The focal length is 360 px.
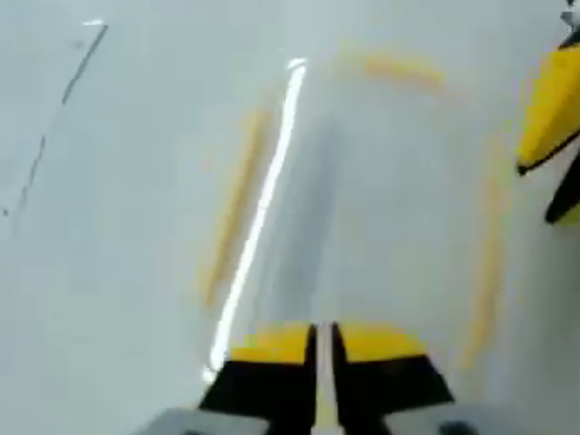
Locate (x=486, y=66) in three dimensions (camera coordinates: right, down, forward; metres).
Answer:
(0.179, -0.133, 0.265)

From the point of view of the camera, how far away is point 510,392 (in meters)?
0.20

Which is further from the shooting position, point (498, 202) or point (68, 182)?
point (68, 182)

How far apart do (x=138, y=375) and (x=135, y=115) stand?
23.7 centimetres

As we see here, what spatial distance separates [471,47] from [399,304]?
24.1cm

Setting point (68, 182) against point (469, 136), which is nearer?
point (469, 136)

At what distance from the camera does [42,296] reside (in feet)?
0.93

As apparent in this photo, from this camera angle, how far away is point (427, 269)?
0.768ft

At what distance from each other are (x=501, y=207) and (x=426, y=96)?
0.11 meters

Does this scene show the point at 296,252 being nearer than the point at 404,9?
Yes

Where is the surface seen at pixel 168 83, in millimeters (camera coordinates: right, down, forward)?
(-122, -127, 316)

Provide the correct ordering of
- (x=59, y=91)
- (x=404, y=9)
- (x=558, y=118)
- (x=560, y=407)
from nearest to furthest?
(x=558, y=118) < (x=560, y=407) < (x=404, y=9) < (x=59, y=91)

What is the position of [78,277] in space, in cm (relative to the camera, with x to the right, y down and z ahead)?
(-19.3, 6.2, 28.0)

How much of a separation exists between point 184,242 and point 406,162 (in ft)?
0.60

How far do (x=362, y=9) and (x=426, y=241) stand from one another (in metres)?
0.23

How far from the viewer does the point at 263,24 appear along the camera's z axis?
31.5 centimetres

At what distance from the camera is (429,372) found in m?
0.07

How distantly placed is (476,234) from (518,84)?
15.0 centimetres

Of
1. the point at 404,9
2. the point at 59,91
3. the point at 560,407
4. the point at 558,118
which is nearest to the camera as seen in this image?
the point at 558,118

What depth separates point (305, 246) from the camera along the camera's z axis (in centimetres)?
25.4

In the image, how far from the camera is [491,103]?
25.6cm

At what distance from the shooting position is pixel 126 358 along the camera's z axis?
0.25 meters

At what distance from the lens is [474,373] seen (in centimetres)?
20.8
